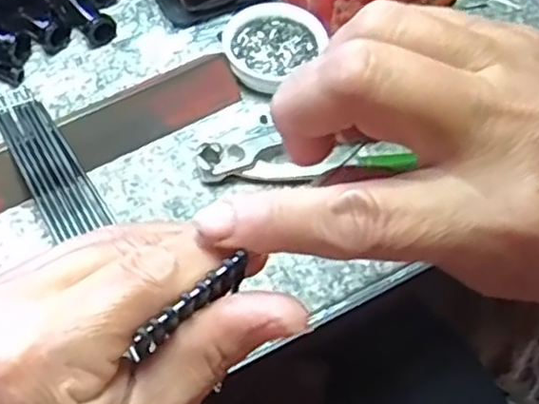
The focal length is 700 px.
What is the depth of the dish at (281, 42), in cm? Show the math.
Edges: (237, 78), (312, 14)
True size ≈ 7.2 cm
Size in pixels = √((312 - 237)² + (78 - 14)²) = 99 px
Depth = focal length × true size / size in pixels = 700 × 7.2 / 99 = 50.9 cm
